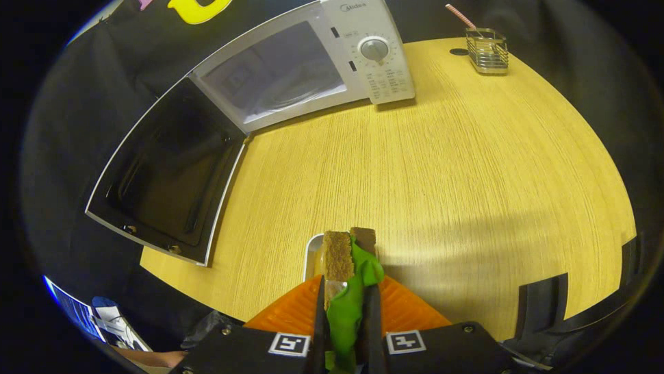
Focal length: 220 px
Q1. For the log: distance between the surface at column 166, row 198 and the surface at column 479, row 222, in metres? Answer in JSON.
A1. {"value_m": 0.447}

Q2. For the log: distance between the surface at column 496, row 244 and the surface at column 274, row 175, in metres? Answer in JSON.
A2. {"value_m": 0.366}

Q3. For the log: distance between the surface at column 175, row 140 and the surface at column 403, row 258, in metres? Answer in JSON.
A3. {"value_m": 0.420}

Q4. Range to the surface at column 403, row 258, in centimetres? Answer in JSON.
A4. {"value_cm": 22.9}

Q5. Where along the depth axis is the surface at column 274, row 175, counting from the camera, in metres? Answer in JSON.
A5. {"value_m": 0.400}

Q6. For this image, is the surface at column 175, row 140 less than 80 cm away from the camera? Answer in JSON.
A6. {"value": true}

